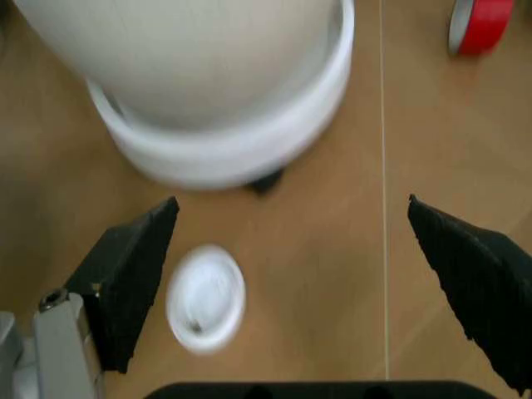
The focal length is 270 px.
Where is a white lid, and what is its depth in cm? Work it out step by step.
Position in the image: (205, 297)
Endpoints: (166, 299), (245, 299)
Size in the image = 245 - 166 = 79 px
Physical size: about 9.9 cm
Distance = focal length * physical size / size in the image = 270 * 9.9 / 79 = 33.8 cm
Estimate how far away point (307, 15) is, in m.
0.259
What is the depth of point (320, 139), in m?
0.427
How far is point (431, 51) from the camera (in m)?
0.480
